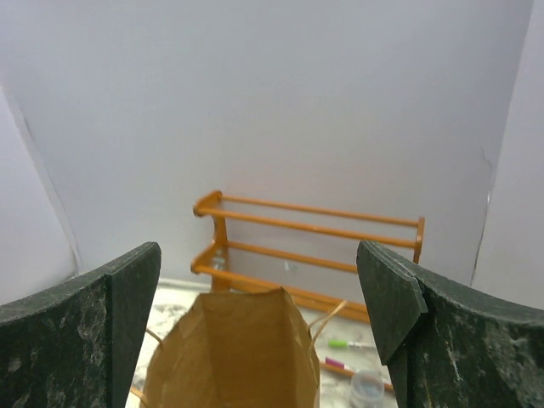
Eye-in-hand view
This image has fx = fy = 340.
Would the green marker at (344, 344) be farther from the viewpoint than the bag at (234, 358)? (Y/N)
Y
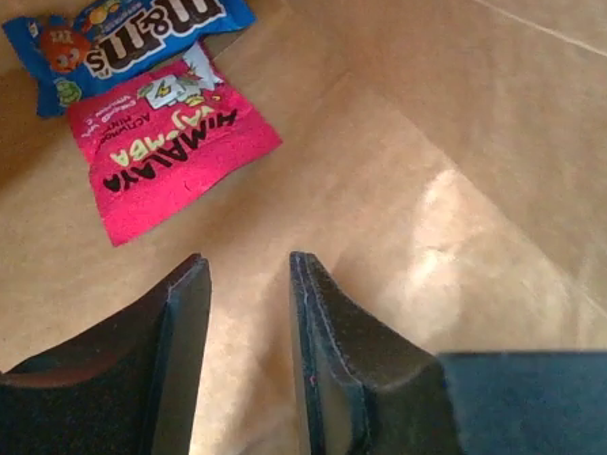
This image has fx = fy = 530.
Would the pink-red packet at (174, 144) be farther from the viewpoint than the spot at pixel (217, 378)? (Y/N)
Y
